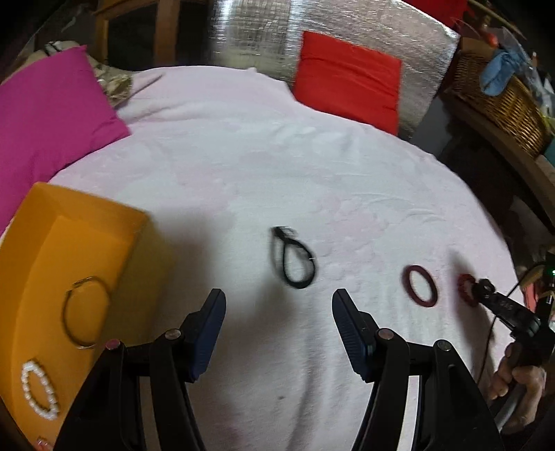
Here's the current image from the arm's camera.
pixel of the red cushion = [347, 76]
